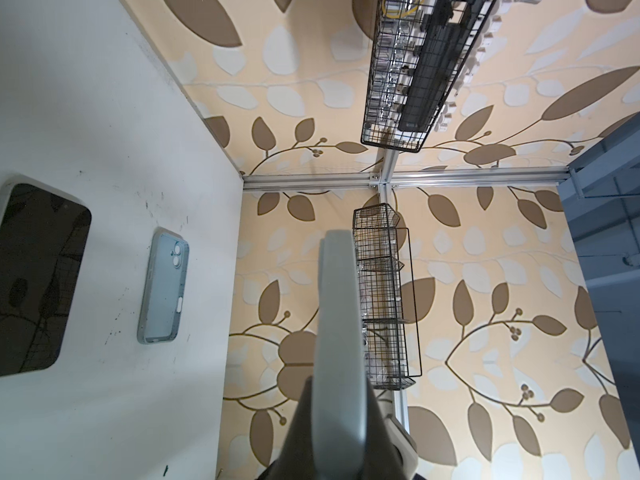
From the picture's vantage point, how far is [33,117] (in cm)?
26.2

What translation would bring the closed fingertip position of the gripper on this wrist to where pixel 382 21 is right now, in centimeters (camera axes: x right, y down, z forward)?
(5.2, -23.9, 14.8)

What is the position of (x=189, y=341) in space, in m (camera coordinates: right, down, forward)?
(-0.230, 0.167, 0.490)

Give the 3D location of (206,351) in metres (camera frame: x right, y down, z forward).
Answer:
(-0.224, 0.208, 0.550)

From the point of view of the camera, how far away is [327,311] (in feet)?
0.239

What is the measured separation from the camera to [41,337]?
10.16 inches

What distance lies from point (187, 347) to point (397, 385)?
389mm

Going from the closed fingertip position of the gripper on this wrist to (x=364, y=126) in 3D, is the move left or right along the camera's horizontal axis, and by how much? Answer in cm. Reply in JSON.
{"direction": "right", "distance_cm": 5.7}

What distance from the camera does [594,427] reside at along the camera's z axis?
0.574 m

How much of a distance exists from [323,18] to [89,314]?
0.474 meters

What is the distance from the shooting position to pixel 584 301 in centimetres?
65.7

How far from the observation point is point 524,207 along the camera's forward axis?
746 millimetres

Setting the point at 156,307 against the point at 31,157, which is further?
the point at 156,307

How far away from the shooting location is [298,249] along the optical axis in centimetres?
77.3

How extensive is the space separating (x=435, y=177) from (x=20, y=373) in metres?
0.841

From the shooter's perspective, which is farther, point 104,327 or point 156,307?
point 156,307

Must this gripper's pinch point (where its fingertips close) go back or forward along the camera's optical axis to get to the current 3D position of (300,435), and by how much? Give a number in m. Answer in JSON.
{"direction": "back", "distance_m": 0.026}

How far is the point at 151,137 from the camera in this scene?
411 mm

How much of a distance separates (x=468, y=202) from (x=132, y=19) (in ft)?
2.662

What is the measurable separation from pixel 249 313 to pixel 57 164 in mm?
521

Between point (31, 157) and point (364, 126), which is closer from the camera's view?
point (31, 157)

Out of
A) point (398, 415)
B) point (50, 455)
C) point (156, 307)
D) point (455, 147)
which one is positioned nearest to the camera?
point (50, 455)

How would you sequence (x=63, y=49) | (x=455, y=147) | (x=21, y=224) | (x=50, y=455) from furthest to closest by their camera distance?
(x=455, y=147), (x=63, y=49), (x=50, y=455), (x=21, y=224)

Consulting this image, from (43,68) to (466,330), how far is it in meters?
0.833

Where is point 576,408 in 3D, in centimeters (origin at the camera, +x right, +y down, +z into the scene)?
(60.7, 37.3, 58.9)

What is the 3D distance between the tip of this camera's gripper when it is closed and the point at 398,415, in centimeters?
62.5

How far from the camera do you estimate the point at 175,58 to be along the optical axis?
18.55 inches
